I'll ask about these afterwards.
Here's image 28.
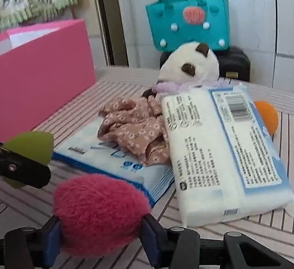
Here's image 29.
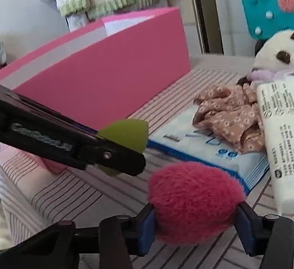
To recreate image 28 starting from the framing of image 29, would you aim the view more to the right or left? Right.
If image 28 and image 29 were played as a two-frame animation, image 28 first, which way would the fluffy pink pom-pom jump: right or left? Right.
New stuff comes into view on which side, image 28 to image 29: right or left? Left.
